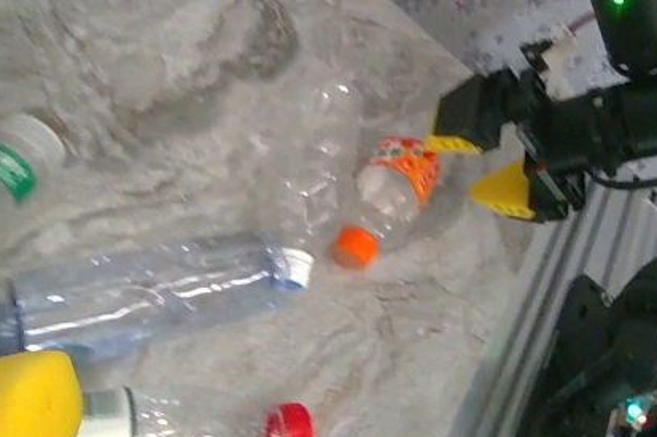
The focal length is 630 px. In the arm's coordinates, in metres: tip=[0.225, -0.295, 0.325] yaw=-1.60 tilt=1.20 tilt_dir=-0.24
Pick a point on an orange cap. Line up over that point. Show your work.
Orange cap: at (357, 247)
Spot straight below the gripper: below the image
Offset right in the image ≈ 0.121 m
Offset up in the image ≈ 0.213 m
Image right, in the arm's axes = (cos(yaw), sin(yaw)) = (cos(-1.60), sin(-1.60)) = (-0.029, -1.000)
Image up, in the arm's axes = (-sin(yaw), cos(yaw)) = (1.000, -0.029)
Move = offset right * image right + offset up * image up = 0.121 * (-0.029, -1.000) + 0.213 * (1.000, -0.029) = (0.209, -0.127) m
Goal = tip + move = (0.225, -0.295) + (0.209, -0.127) = (0.434, -0.422) m
Distance to move = sqrt(0.209^2 + (-0.127)^2) = 0.245 m
Lined up before moving (within 0.02 m)? 0.245 >= 0.02, so no
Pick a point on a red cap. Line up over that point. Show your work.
Red cap: at (288, 423)
Spot straight below the gripper: below the image
Offset right in the image ≈ 0.077 m
Offset up in the image ≈ 0.077 m
Image right, in the arm's axes = (cos(yaw), sin(yaw)) = (cos(-1.60), sin(-1.60)) = (-0.029, -1.000)
Image up, in the arm's axes = (-sin(yaw), cos(yaw)) = (1.000, -0.029)
Move = offset right * image right + offset up * image up = 0.077 * (-0.029, -1.000) + 0.077 * (1.000, -0.029) = (0.075, -0.079) m
Goal = tip + move = (0.225, -0.295) + (0.075, -0.079) = (0.300, -0.374) m
Distance to move = sqrt(0.075^2 + (-0.079)^2) = 0.109 m
Lined up before moving (within 0.02 m)? 0.109 >= 0.02, so no
